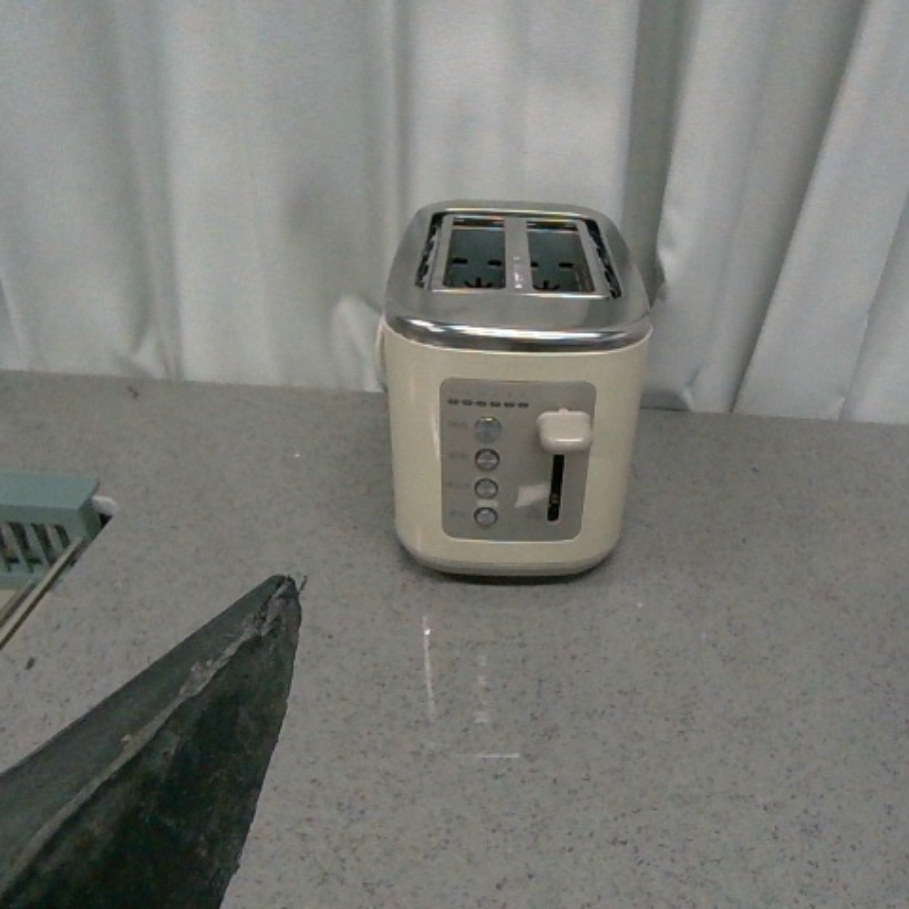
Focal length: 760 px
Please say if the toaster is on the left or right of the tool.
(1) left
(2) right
1
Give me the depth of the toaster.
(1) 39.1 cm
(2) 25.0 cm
1
